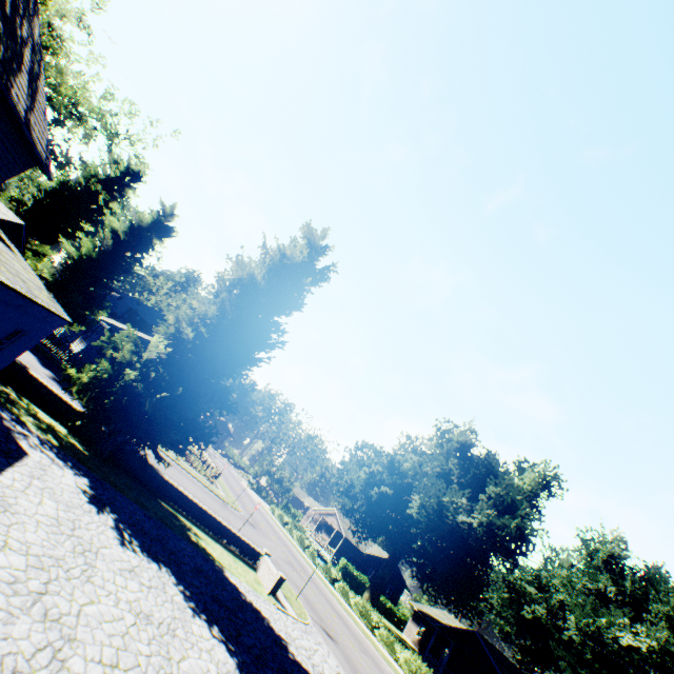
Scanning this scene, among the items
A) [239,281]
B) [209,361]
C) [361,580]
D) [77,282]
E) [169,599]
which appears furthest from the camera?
[361,580]

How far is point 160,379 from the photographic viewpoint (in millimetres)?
15078

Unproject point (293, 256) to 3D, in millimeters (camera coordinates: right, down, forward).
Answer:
(-2365, -4359, 18234)

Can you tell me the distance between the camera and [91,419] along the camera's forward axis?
45.4 feet

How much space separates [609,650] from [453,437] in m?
24.4

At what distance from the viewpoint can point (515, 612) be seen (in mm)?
43344

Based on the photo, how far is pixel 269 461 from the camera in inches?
2611

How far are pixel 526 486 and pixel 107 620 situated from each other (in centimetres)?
3740

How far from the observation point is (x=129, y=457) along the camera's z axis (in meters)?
16.2

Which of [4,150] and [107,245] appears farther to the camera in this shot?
[107,245]

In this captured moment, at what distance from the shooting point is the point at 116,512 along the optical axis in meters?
11.5

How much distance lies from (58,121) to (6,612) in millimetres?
25779

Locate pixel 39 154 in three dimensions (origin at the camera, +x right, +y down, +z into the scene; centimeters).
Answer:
(-1039, -638, 1177)

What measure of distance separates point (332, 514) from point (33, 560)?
54.4 m

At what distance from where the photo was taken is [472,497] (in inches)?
1420

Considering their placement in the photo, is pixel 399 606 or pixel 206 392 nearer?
pixel 206 392

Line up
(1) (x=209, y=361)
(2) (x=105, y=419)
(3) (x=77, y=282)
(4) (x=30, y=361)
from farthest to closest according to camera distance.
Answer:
(3) (x=77, y=282), (4) (x=30, y=361), (1) (x=209, y=361), (2) (x=105, y=419)

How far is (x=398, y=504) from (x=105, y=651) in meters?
34.3

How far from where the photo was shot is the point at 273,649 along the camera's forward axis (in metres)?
11.6

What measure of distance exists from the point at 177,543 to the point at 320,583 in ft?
75.9

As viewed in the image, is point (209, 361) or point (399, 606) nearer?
point (209, 361)

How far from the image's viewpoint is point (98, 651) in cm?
607

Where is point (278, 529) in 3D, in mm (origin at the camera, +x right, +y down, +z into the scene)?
(-7160, 23543, 41281)
